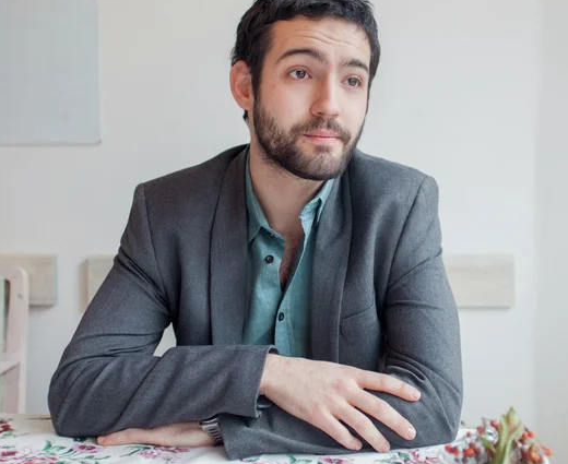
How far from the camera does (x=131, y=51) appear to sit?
209 centimetres

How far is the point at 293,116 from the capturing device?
138 centimetres

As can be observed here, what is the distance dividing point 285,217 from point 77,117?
93 centimetres

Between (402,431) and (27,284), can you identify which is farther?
(27,284)

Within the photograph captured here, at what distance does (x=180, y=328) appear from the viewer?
1417 mm

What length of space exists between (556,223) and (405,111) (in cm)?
55

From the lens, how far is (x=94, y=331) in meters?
1.29

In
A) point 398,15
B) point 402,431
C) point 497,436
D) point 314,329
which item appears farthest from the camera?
point 398,15

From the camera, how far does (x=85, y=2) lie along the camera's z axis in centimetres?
209

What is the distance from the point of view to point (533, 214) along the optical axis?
2.04 m

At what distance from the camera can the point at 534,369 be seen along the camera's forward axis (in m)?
2.09

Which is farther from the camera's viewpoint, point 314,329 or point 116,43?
point 116,43

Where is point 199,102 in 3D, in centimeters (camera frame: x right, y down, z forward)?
(-26, -39, 209)

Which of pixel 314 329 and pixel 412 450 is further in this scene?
pixel 314 329

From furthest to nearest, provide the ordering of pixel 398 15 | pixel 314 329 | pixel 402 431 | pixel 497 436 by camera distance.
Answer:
pixel 398 15 > pixel 314 329 > pixel 402 431 > pixel 497 436

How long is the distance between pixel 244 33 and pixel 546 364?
133cm

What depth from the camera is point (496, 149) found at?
2036 mm

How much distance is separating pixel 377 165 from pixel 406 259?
248 mm

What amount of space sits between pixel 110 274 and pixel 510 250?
1.21 m

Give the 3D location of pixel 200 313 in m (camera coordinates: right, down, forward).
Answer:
(-0.17, 0.16, 1.38)

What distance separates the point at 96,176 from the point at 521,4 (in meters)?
1.37

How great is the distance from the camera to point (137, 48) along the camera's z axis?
209 centimetres

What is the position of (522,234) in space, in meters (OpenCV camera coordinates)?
(0.71, 0.01, 2.05)
